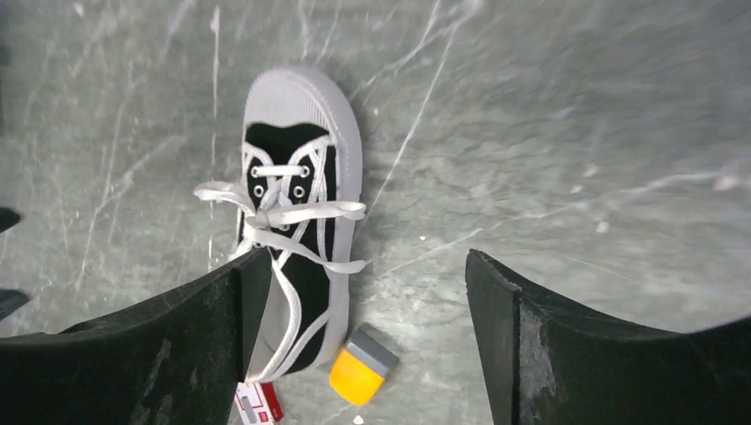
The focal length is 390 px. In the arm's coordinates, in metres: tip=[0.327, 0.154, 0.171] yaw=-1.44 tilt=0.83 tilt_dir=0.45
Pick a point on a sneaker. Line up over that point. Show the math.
Sneaker: pixel (296, 194)
Spot straight below the gripper: (443, 216)
Offset right in the picture ≈ -0.101 m
Offset up in the picture ≈ 0.018 m
Picture right, in the arm's axes = (cos(yaw), sin(yaw)) = (cos(-1.44), sin(-1.44)) = (0.130, -0.991)
Picture up, in the arm's axes = (-sin(yaw), cos(yaw)) = (0.991, 0.130)
Move = offset right * picture right + offset up * picture up = -0.101 * (0.130, -0.991) + 0.018 * (0.991, 0.130) = (0.005, 0.102) m
Target = tip + move = (0.327, 0.154) + (0.005, 0.102) = (0.332, 0.256) m
Distance to move = sqrt(0.005^2 + 0.102^2) = 0.102 m
Lined up before moving (within 0.02 m)? 0.102 >= 0.02, so no
